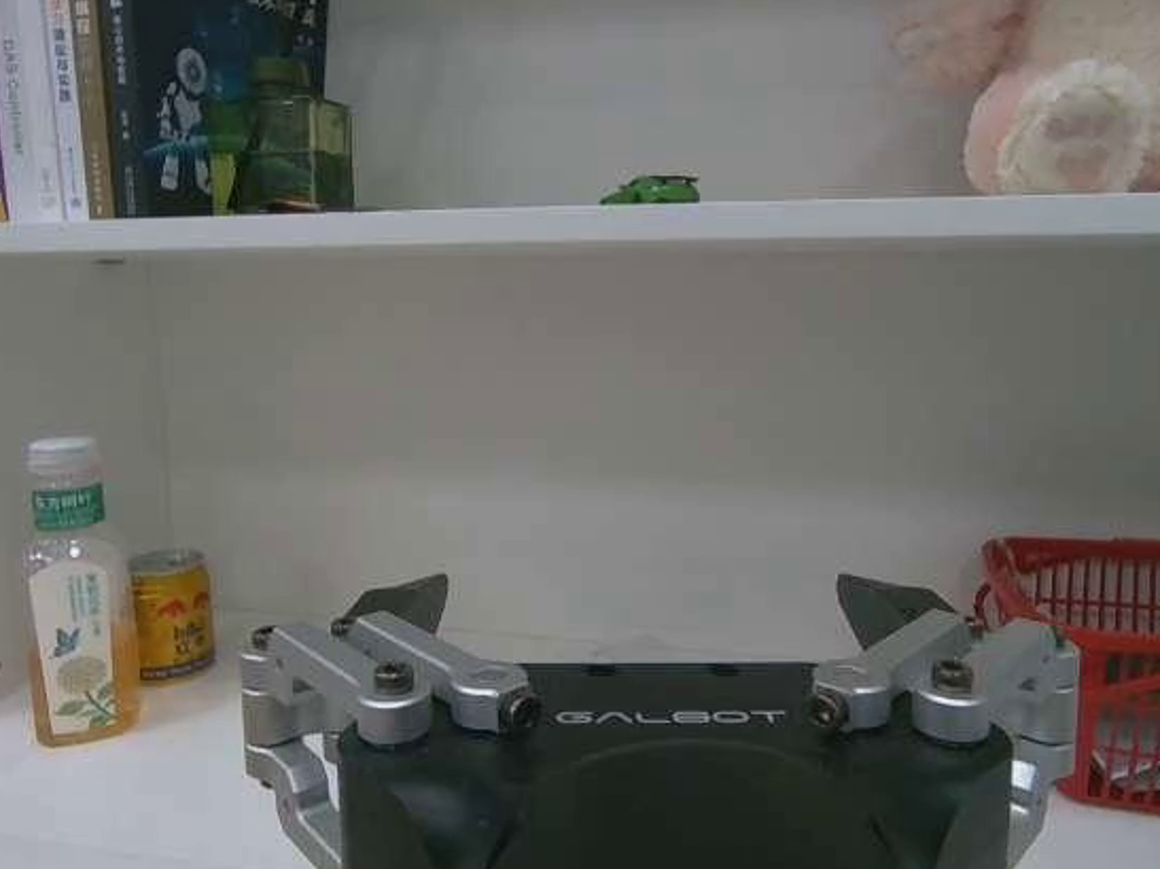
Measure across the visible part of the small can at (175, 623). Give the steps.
Physical span: about 9.4 cm
Opposite edges: (167, 552), (181, 674)
Span in pixels = sqrt((181 - 167)^2 + (674 - 552)^2) = 123 px
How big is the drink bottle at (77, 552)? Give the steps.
Physical span: about 20.6 cm
Opposite edges: (71, 436), (88, 741)
Span in pixels = sqrt((88 - 71)^2 + (741 - 436)^2) = 305 px
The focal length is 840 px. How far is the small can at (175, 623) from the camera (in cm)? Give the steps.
Depth = focal length * physical span / span in pixels = 840 * 9.4 / 123 = 64.2 cm
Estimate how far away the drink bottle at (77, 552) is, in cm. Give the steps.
Depth = focal length * physical span / span in pixels = 840 * 20.6 / 305 = 56.7 cm
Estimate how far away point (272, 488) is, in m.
0.762
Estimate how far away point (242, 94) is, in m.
0.616
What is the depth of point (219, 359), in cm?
75.5
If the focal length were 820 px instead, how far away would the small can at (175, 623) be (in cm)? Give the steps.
Depth = focal length * physical span / span in pixels = 820 * 9.4 / 123 = 62.7 cm
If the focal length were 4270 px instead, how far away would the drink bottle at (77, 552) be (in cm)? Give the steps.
Depth = focal length * physical span / span in pixels = 4270 * 20.6 / 305 = 288.4 cm
